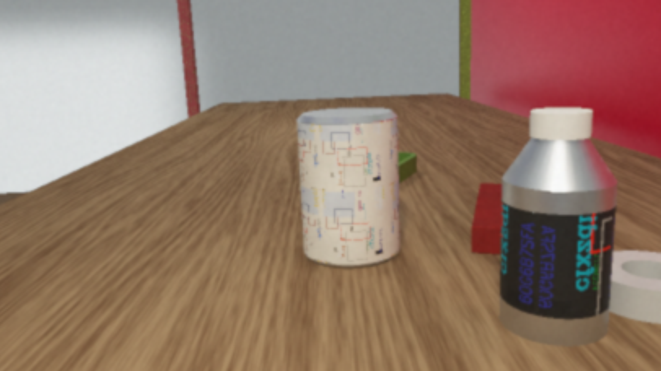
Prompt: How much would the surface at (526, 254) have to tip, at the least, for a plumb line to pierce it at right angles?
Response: 90 degrees

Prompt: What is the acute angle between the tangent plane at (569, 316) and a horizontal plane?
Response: 89 degrees

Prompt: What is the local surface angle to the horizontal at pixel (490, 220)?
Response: 1 degree

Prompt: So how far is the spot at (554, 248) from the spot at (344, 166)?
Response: 15.6 centimeters

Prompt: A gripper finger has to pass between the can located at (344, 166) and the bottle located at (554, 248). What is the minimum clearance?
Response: 10.1 centimeters

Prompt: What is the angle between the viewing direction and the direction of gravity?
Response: 77 degrees

